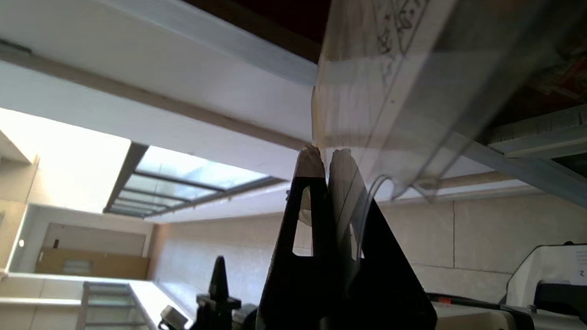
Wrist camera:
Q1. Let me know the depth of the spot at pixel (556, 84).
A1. The depth is 0.325 m.

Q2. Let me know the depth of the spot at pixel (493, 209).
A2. The depth is 1.288 m.

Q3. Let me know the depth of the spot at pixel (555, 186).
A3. The depth is 0.458 m.

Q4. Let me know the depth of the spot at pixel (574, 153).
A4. The depth is 0.336 m.

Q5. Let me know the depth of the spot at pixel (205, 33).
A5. The depth is 0.236 m.

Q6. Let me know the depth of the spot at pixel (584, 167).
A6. The depth is 0.385 m.

